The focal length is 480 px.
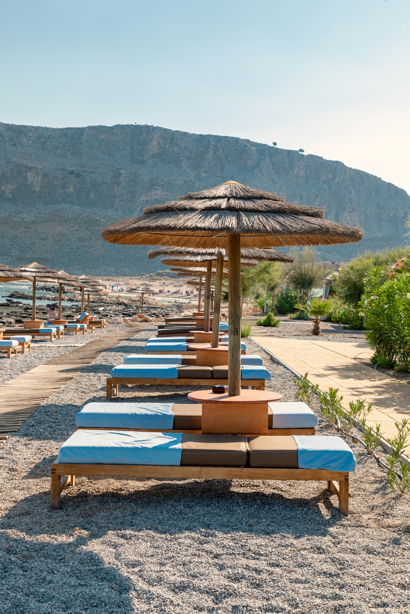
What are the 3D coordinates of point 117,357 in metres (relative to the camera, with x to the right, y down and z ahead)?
(-1.72, 0.99, 9.43)

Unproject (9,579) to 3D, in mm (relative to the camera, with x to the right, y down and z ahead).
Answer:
(-920, 1286, 2270)

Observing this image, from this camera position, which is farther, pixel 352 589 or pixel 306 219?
pixel 306 219

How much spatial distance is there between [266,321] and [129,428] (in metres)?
13.5

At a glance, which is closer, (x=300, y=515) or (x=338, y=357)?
(x=300, y=515)

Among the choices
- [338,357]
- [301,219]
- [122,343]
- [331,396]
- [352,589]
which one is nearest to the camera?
[352,589]

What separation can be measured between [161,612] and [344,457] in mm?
1577

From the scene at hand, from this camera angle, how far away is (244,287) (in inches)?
917

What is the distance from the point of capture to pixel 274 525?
2.94m

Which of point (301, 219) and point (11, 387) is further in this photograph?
point (11, 387)

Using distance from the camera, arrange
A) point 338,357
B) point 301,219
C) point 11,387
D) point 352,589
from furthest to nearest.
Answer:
point 338,357 > point 11,387 > point 301,219 > point 352,589

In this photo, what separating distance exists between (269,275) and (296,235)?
71.6 feet

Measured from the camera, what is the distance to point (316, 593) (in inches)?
87.0

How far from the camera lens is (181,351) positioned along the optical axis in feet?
26.9

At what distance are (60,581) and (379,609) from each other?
1.45 metres

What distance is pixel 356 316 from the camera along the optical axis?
1731 centimetres

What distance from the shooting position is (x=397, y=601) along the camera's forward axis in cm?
216

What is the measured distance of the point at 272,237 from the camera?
5.60m

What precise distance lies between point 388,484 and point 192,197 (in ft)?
9.04

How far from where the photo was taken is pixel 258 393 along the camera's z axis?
13.5ft

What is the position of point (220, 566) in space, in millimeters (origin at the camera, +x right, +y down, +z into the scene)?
(80, 1311, 2430)

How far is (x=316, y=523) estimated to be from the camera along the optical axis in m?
2.97

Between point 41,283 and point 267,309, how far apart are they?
5055cm
